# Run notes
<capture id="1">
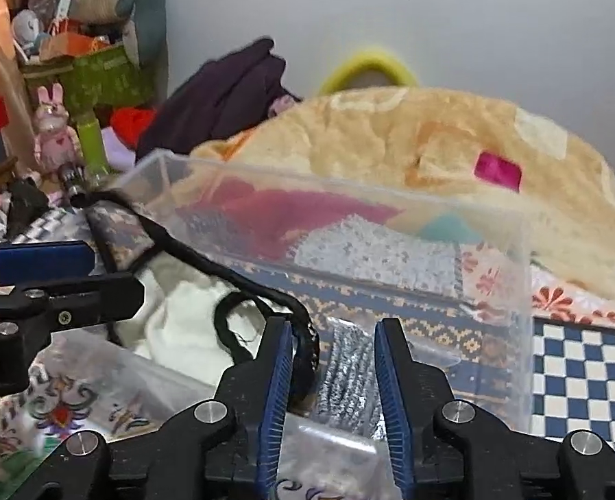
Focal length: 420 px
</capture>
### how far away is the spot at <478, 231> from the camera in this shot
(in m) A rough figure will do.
0.24 metres

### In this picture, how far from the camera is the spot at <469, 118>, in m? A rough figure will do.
0.71 metres

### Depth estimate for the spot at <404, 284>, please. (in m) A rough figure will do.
0.28 metres

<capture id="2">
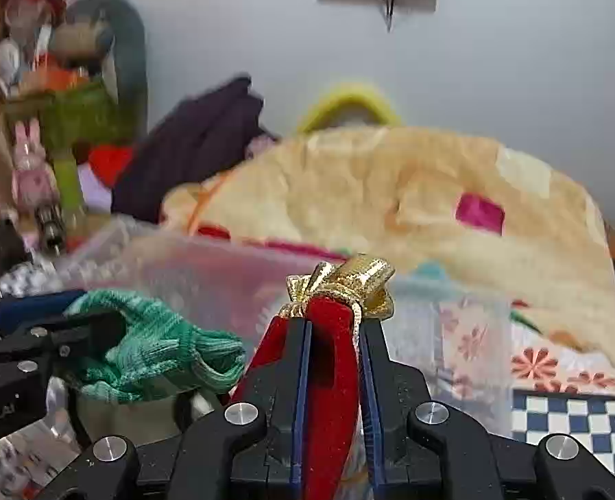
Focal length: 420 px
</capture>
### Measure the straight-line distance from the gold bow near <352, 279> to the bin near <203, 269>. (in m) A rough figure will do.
0.17 metres

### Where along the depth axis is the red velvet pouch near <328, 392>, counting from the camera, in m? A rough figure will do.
0.11 metres

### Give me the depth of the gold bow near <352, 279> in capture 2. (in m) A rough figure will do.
0.13 metres

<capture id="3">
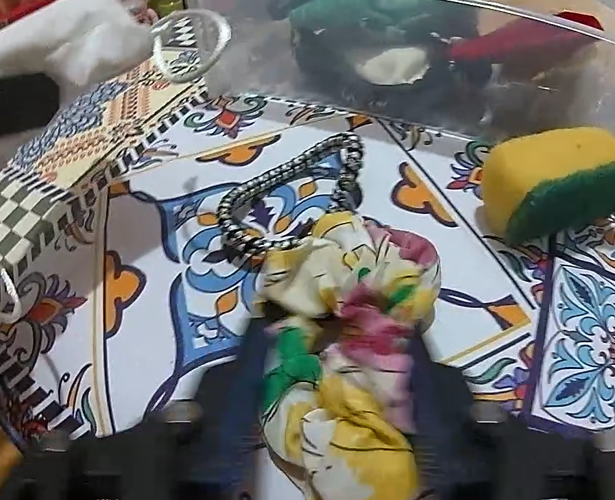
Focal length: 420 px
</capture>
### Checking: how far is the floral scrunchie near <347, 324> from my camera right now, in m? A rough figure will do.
0.11 metres

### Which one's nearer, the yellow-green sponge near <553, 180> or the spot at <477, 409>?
The spot at <477, 409>

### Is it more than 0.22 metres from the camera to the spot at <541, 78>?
No

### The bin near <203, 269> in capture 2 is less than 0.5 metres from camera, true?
Yes

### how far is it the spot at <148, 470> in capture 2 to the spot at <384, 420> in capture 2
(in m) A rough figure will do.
0.05 metres

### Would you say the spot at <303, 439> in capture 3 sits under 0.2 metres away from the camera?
Yes

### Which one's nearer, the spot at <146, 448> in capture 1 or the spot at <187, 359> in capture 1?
The spot at <146, 448> in capture 1

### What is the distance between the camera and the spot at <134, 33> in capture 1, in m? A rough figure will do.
1.44 metres

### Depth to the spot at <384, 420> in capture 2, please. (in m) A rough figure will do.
0.08 metres

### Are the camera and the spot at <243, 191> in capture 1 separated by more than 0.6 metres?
No

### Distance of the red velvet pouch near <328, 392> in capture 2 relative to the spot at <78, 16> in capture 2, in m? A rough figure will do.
1.94 metres

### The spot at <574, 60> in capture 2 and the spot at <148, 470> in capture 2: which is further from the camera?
The spot at <574, 60> in capture 2

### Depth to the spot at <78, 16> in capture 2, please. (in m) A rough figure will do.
1.43 metres

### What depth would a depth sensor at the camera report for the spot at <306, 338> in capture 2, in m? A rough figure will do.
0.11 metres

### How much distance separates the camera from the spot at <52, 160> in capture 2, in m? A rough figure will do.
1.00 metres

